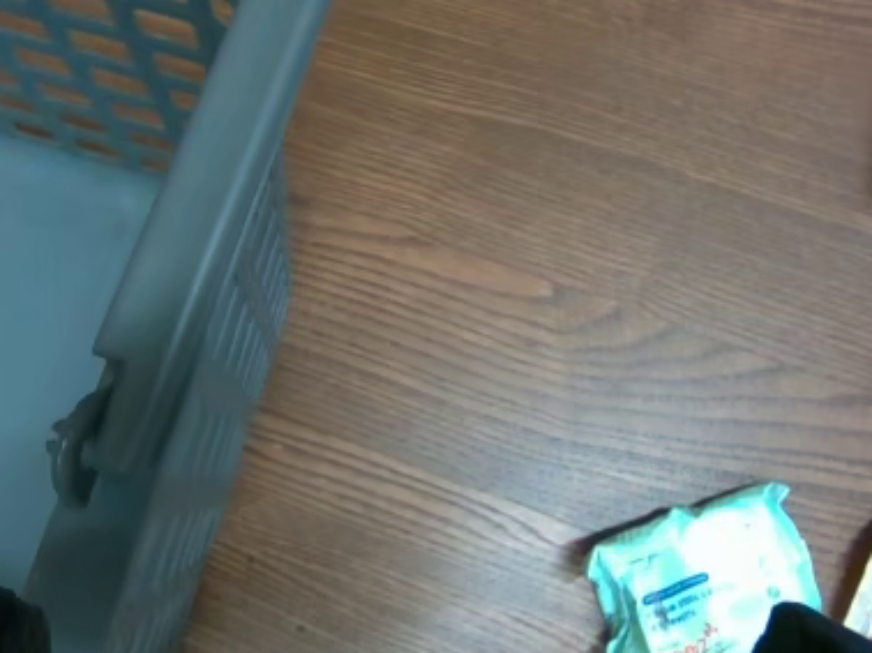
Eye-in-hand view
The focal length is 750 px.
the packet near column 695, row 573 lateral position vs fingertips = 0.149 m right
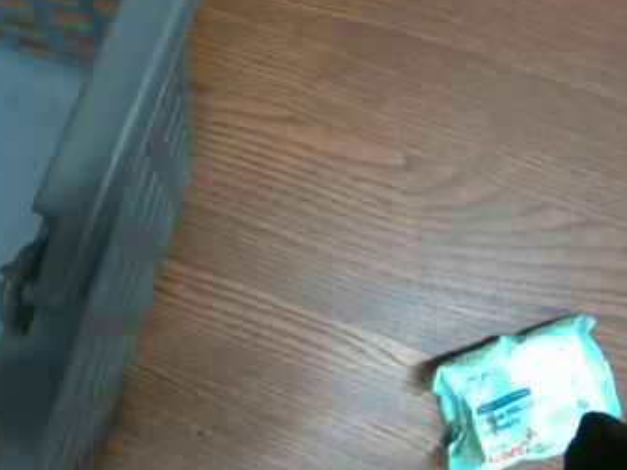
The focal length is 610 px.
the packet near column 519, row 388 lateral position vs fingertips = 0.149 m right
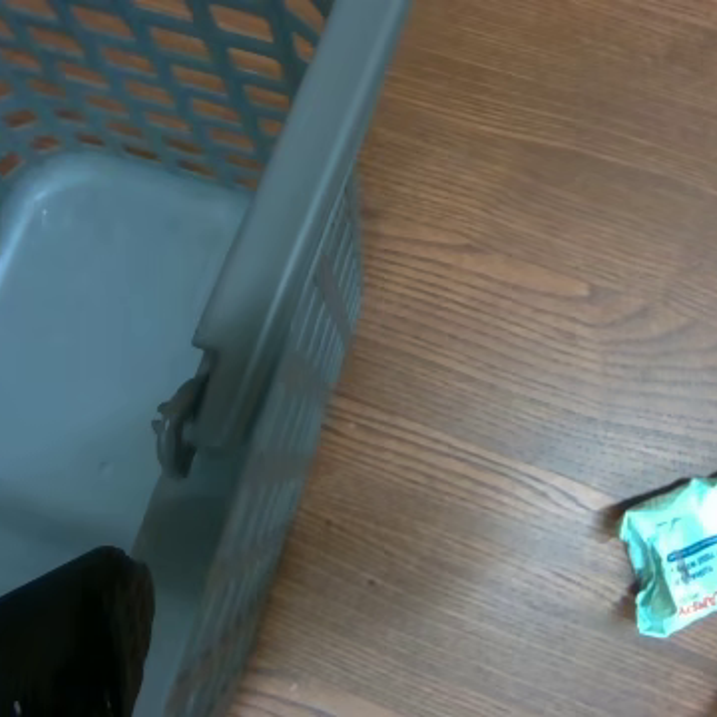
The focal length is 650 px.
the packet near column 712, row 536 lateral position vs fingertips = 0.149 m right
